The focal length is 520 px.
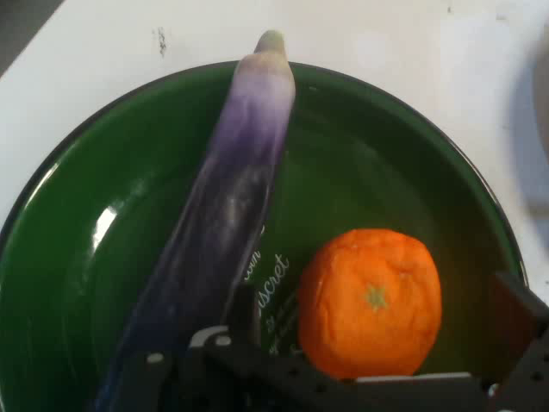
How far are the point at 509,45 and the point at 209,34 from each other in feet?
0.542

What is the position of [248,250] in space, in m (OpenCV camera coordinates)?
(-0.010, 0.017, 0.204)

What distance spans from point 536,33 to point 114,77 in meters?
0.233

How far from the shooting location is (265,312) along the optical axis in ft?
0.780

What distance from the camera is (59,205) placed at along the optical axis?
229 mm

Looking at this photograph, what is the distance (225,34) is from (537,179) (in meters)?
0.180

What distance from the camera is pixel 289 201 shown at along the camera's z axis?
25.4cm

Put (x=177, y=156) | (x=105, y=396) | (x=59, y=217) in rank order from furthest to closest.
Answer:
1. (x=177, y=156)
2. (x=59, y=217)
3. (x=105, y=396)

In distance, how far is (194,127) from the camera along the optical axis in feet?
0.818

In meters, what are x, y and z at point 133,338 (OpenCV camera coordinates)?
(-0.052, 0.049, 0.194)

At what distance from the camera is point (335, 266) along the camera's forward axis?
0.198 m

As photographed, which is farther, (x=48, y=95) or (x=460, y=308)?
(x=48, y=95)

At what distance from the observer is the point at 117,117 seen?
234 millimetres

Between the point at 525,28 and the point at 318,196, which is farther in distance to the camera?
the point at 525,28

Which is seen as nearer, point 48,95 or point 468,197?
point 468,197

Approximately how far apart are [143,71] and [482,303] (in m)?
0.202

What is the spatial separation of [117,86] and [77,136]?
5.5 centimetres

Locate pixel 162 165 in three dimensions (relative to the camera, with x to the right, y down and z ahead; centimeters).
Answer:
(-5.4, -1.9, 25.0)

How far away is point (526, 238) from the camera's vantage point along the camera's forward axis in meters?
0.255

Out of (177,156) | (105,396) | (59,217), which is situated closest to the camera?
(105,396)

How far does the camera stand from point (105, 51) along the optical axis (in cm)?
28.0

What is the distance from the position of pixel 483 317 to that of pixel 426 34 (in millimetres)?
158

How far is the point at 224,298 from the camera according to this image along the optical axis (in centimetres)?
19.8
